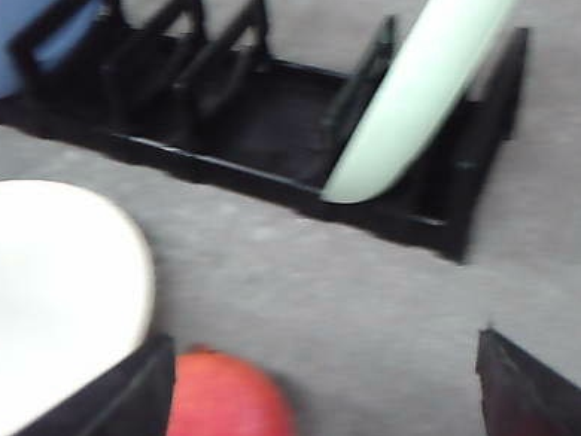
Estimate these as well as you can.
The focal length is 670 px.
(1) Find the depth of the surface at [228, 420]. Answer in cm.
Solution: 26.3 centimeters
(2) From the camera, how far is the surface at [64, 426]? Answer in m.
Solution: 0.092 meters
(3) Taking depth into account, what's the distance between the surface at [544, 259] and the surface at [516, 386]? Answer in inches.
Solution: 11.1 inches
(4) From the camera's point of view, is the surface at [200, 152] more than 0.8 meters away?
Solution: no
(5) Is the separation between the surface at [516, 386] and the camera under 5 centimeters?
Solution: no
